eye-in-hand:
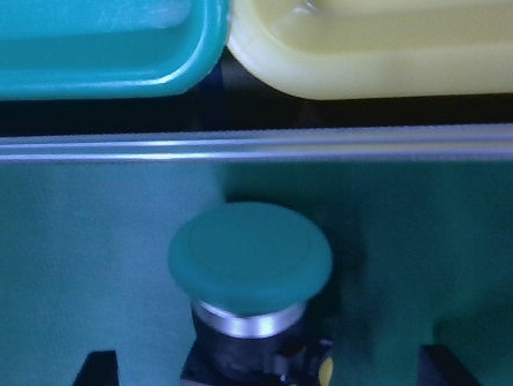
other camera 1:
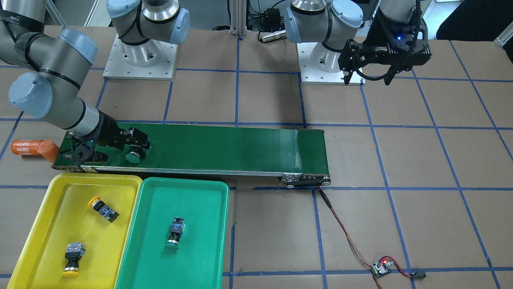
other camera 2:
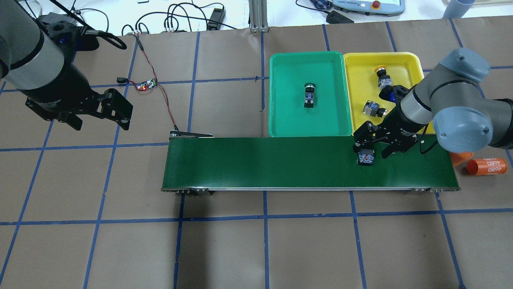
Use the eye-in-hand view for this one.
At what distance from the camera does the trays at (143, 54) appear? about 18.7 cm
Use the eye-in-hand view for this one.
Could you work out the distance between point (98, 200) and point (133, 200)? about 1.2 cm
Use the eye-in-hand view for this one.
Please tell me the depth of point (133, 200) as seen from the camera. about 15.7 cm
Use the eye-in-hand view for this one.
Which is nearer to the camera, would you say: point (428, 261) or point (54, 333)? point (428, 261)
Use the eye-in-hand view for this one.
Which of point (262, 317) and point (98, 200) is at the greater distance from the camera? point (98, 200)
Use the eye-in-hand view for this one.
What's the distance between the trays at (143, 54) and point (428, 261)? about 11.7 cm
